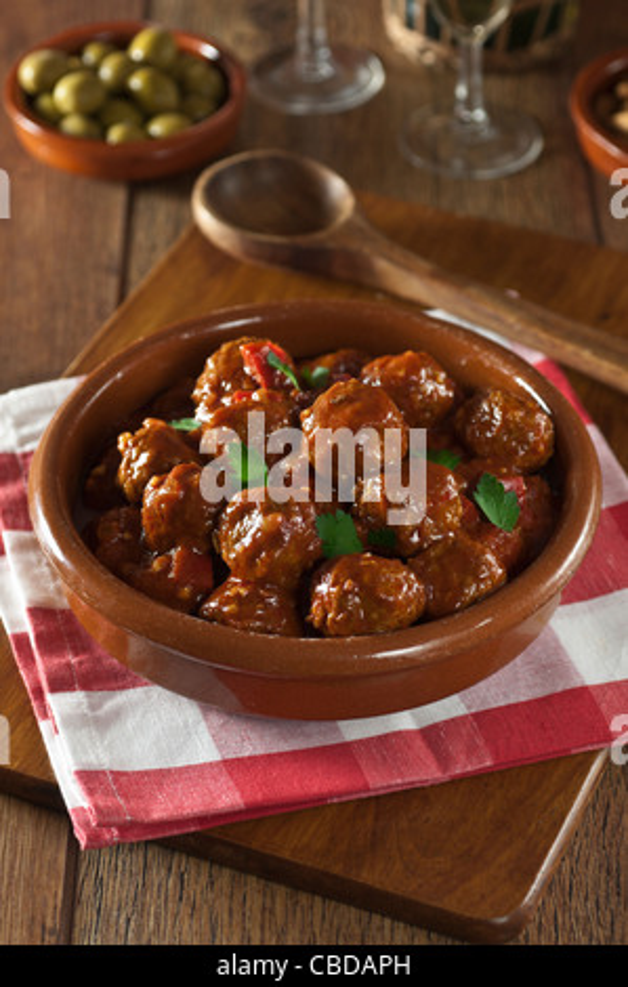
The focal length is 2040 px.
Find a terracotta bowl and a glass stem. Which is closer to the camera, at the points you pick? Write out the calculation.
Terracotta bowl: pixel (303, 658), depth: about 67.4 cm
Glass stem: pixel (471, 87), depth: about 112.8 cm
Compare the depths: 67.4 < 112.8
Closer: terracotta bowl
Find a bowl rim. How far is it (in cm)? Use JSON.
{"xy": [274, 647], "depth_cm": 67.5}
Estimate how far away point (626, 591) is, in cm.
78.3
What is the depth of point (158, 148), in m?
1.05
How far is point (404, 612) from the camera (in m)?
0.68
